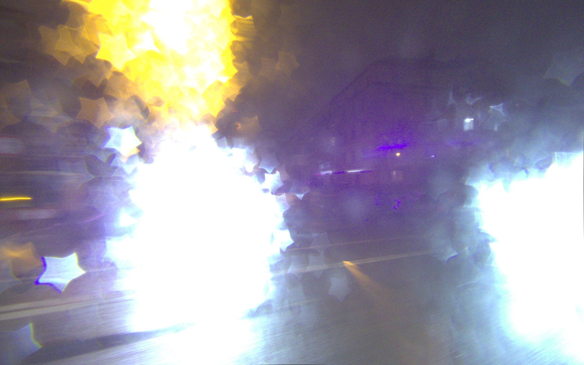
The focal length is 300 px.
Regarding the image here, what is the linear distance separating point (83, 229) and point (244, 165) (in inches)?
1808

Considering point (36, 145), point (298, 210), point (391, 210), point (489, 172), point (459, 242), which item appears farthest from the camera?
point (489, 172)

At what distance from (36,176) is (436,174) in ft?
85.8

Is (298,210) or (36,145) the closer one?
(36,145)

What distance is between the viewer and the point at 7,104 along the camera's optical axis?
13450mm

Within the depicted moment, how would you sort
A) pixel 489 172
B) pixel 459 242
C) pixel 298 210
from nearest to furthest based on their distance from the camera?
pixel 459 242
pixel 298 210
pixel 489 172

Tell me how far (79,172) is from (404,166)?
110ft

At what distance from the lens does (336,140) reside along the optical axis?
4620 cm

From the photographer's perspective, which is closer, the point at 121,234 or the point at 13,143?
the point at 13,143

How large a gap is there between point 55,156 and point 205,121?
55.4 feet

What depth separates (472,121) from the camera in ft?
116

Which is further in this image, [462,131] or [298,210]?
[462,131]

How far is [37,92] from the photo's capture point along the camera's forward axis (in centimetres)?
1624

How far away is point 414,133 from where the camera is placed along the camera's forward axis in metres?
36.7

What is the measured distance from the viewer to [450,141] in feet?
124

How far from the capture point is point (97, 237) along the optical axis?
9269mm

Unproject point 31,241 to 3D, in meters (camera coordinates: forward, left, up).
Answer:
(8.29, 7.29, -1.51)

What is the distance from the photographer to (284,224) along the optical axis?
12915mm

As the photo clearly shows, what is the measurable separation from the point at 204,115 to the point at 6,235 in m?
19.2

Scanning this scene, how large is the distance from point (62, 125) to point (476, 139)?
3868cm

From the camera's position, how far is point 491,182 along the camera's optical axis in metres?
35.8

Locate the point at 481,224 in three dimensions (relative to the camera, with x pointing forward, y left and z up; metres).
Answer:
(12.15, -7.60, -1.55)

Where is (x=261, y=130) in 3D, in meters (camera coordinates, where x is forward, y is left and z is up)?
(25.32, 2.79, 4.37)
